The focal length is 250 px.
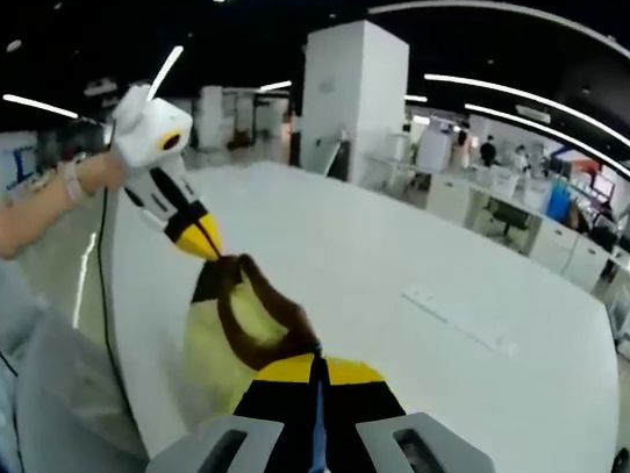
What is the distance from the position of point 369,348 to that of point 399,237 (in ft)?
1.59

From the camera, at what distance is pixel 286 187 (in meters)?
1.26

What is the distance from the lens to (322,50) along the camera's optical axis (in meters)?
2.65

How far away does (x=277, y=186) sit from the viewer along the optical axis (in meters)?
1.26

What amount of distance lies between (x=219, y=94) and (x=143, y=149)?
7925 mm

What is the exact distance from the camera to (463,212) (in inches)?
83.46

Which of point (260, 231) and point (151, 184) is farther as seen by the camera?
point (260, 231)

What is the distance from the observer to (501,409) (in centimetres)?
24.0

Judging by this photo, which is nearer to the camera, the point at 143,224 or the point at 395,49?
the point at 143,224

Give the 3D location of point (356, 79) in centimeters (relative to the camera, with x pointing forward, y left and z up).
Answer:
(249.8, -47.9, 188.6)

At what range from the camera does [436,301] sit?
50.5 centimetres

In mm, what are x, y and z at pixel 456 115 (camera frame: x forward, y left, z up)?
(6574, -4678, 4125)

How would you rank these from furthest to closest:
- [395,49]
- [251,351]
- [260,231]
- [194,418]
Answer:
1. [395,49]
2. [260,231]
3. [194,418]
4. [251,351]

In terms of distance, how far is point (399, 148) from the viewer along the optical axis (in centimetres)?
249.7

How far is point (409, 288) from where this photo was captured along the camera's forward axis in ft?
1.80

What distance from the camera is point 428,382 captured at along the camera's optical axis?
31.7 centimetres

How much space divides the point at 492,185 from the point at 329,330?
2.20m

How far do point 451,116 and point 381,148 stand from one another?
5.91 m

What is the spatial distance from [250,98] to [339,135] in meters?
5.66

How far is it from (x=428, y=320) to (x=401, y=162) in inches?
93.98

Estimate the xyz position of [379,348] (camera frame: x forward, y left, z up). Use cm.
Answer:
(39.0, -11.3, -19.4)

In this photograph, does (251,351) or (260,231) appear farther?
(260,231)

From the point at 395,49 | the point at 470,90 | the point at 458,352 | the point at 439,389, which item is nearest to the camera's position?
the point at 439,389
